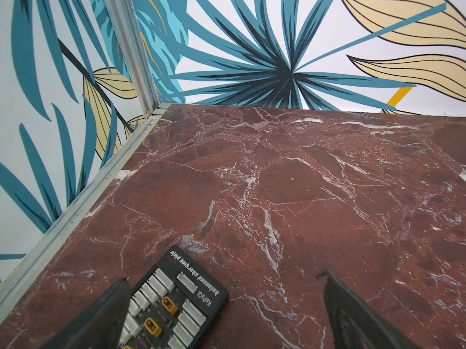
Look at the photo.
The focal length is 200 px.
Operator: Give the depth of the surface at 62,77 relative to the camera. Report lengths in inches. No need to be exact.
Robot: Relative to the camera, the surface at 62,77 sits at a depth of 11 inches.
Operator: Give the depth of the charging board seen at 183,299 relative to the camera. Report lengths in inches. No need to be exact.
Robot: Relative to the camera, the charging board seen at 183,299 sits at a depth of 6 inches.
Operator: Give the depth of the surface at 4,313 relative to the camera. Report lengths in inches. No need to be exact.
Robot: Relative to the camera, the surface at 4,313 sits at a depth of 7 inches.
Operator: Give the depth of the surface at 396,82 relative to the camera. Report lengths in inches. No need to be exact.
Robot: Relative to the camera, the surface at 396,82 sits at a depth of 15 inches.
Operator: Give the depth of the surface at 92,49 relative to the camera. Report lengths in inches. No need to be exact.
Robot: Relative to the camera, the surface at 92,49 sits at a depth of 13 inches.
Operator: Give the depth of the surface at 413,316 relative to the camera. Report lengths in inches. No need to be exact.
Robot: Relative to the camera, the surface at 413,316 sits at a depth of 6 inches.
